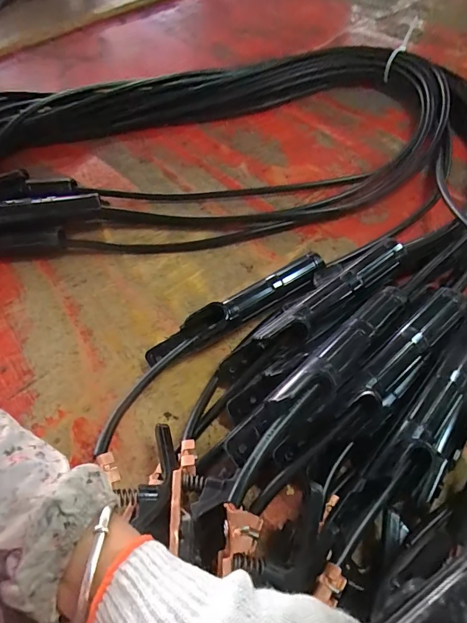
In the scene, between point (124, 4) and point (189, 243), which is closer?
point (189, 243)

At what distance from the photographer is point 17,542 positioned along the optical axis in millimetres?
199

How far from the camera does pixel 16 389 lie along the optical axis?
36.7 centimetres

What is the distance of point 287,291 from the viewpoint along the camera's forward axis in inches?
15.26

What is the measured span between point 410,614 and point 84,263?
0.411 metres

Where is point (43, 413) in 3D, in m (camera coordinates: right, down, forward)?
(-0.169, 0.090, 0.354)

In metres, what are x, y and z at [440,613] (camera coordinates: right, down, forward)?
(0.088, 0.129, 0.171)

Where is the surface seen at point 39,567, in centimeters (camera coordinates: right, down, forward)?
(-9.1, 12.0, 18.8)

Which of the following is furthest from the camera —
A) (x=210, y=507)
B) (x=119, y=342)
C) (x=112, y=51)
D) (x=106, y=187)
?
(x=112, y=51)

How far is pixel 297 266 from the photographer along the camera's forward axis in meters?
0.393

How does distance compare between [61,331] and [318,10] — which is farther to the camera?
[318,10]

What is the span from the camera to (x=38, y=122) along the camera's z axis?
0.559 m

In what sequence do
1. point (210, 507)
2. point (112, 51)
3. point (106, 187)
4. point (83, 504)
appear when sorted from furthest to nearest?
point (112, 51) → point (106, 187) → point (210, 507) → point (83, 504)

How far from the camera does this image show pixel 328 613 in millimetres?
180

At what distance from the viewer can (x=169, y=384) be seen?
1.183ft

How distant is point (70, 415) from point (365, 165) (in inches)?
17.83

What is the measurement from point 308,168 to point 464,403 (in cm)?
34.9

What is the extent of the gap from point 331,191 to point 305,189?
3.0cm

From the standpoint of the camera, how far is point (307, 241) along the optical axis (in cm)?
45.1

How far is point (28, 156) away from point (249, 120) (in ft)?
1.025

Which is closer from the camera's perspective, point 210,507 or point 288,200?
point 210,507

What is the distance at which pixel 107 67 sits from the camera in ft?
2.584

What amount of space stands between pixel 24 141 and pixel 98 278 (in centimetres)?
28.9
